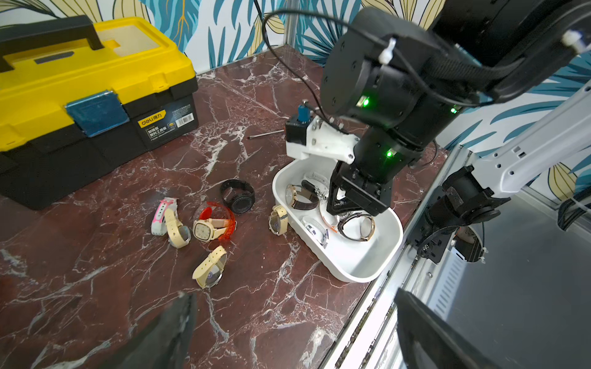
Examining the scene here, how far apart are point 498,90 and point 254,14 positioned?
80.1cm

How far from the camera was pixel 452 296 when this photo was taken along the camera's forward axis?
393 millimetres

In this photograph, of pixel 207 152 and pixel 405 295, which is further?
pixel 207 152

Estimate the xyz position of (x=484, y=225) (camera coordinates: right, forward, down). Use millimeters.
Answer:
(454, 494, 94)

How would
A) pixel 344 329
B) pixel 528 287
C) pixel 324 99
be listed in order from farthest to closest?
pixel 528 287 > pixel 344 329 > pixel 324 99

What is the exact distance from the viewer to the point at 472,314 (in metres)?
0.38

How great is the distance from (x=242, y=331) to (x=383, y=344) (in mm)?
228

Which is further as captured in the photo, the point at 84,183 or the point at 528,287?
the point at 528,287

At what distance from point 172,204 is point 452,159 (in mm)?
741

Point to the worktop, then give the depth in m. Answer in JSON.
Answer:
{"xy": [95, 287], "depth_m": 0.319}

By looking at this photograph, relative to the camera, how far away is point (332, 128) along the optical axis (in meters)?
0.25

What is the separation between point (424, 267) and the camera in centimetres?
41.7

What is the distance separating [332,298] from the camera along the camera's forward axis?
0.36 m

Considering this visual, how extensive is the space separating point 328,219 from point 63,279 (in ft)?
1.47

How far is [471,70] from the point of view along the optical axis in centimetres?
13.8

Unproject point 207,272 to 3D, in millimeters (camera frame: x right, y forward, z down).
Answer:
(-133, 312, 125)

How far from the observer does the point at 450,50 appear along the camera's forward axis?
0.507 feet

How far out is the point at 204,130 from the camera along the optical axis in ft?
1.72
